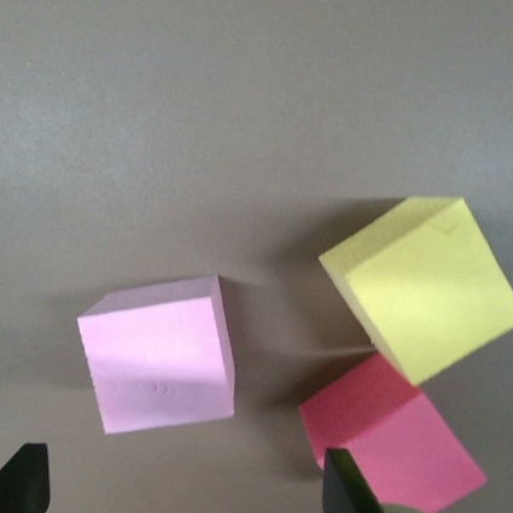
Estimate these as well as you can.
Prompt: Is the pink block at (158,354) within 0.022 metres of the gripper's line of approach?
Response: No.

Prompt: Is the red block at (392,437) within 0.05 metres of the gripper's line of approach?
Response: No.

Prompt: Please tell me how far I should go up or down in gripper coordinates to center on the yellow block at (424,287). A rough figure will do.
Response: It's 6 centimetres up.

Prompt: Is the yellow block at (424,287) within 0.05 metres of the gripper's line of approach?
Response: No.

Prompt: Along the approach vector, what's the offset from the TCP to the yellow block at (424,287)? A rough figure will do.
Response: About 5 centimetres, forward only.

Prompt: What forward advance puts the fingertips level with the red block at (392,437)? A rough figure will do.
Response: I'd say 6 centimetres.

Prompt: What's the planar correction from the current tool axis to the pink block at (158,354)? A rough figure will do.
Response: It's 2 centimetres left and 3 centimetres up.

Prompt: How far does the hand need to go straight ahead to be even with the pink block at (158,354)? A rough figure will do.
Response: 6 centimetres from the fingertips.

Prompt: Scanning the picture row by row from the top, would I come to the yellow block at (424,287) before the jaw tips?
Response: Yes.

